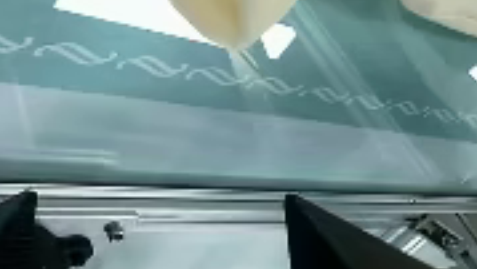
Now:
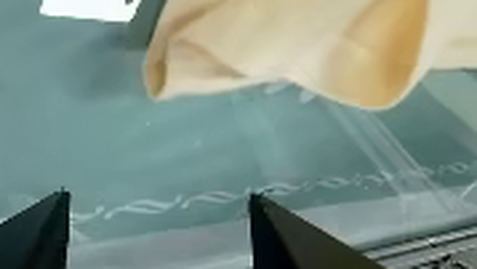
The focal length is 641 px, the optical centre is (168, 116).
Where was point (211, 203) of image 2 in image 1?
[212, 85]
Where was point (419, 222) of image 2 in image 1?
[404, 172]
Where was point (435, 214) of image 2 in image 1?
[419, 167]
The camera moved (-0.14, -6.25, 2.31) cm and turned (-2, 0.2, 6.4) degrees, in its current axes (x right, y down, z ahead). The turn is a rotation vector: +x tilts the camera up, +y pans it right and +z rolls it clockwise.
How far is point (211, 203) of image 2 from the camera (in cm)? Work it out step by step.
In image 1: (212, 85)
Lens distortion: small
Corrected for the turn = (212, 85) rotated by (2, -0.2, -6.4) degrees = (205, 58)
Shift in y = 58 - 203 = -145 px
Pixels from centre = 58 - 116 = -58 px
Depth = (focal length * move down - pixels from centre * move ahead) / shift = (641 * (-6.25) - (-58) * 2.31) / (-145) = (-4006.25 - (-133.98)) / (-145) = -3872.27 / (-145) = 26.7 cm
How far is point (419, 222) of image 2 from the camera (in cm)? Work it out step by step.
In image 1: (404, 172)
Lens distortion: small
Corrected for the turn = (404, 172) rotated by (2, -0.2, -6.4) degrees = (405, 123)
Shift in y = 123 - 222 = -99 px
Pixels from centre = 123 - 116 = 7 px
Depth = (focal length * move down - pixels from centre * move ahead) / shift = (641 * (-6.25) - 7 * 2.31) / (-99) = (-4006.25 - 16.17) / (-99) = -4022.42 / (-99) = 40.6 cm
